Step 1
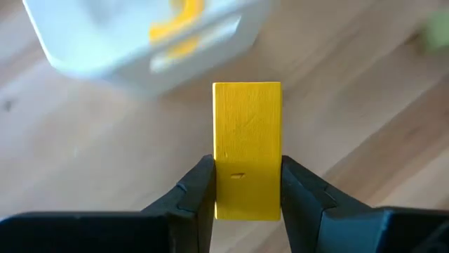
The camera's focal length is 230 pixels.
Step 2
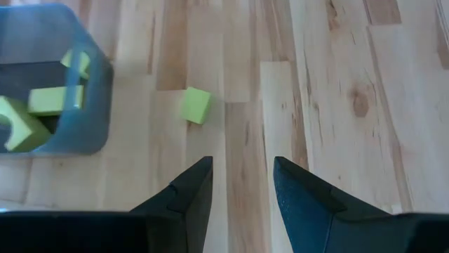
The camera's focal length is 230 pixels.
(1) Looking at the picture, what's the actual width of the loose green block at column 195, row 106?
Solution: Approximately 33 millimetres.
